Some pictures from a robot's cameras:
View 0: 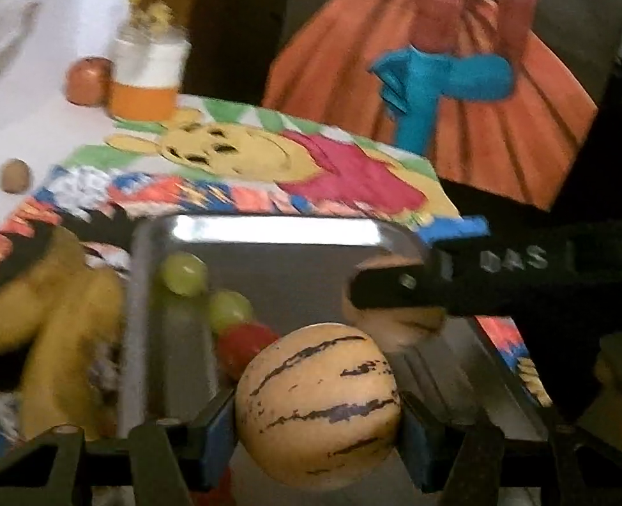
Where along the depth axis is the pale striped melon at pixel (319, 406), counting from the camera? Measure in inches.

4.5

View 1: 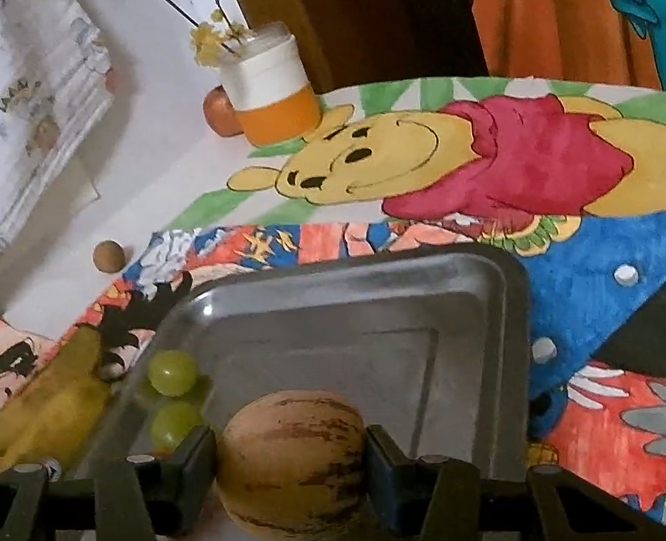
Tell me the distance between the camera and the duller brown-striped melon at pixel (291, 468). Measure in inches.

4.7

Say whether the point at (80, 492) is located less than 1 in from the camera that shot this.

no

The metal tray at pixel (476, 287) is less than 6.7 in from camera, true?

no

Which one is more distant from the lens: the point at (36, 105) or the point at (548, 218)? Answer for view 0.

point at (548, 218)

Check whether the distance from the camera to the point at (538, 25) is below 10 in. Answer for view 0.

no

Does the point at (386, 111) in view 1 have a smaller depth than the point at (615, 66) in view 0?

yes

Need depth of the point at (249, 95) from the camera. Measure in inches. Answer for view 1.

17.4

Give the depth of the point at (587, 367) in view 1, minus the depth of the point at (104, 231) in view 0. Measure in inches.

-4.6

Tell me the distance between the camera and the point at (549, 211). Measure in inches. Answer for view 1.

10.3

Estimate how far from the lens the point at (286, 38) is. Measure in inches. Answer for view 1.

17.0

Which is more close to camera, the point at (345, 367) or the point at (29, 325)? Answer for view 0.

point at (345, 367)

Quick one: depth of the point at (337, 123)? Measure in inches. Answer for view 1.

18.6

